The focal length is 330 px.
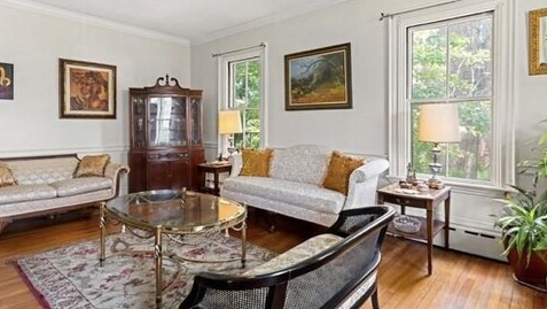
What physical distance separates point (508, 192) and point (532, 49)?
119 cm

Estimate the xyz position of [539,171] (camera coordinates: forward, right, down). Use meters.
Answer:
(2.58, 2.06, 0.13)

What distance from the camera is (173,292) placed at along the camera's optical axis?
2359 mm

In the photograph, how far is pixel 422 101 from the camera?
3.33 m

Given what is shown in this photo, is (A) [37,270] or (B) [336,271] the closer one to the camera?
(B) [336,271]

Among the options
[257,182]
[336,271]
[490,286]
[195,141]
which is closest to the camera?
[336,271]

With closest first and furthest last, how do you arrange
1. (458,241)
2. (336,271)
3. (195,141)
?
(336,271)
(458,241)
(195,141)

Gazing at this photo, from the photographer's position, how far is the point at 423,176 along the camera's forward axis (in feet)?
11.1

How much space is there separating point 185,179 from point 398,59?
11.3 feet

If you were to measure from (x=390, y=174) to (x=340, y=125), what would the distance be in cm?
82

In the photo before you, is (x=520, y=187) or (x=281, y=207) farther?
(x=281, y=207)

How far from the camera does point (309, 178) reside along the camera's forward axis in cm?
378

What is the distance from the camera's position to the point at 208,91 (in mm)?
5582

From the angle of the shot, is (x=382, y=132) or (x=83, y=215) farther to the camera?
(x=83, y=215)

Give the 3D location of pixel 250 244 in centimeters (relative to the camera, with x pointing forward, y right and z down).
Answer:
(333, -23, 88)

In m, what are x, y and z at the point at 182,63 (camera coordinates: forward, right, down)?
(5.78, -1.62, -1.63)

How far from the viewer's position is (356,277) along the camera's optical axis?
1652 mm

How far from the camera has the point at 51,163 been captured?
4145 mm

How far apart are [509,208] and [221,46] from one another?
438cm

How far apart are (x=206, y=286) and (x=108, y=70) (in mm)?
4560

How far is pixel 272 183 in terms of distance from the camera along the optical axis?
375 centimetres

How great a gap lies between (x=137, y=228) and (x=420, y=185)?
2407 mm

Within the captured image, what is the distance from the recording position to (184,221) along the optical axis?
2411 mm
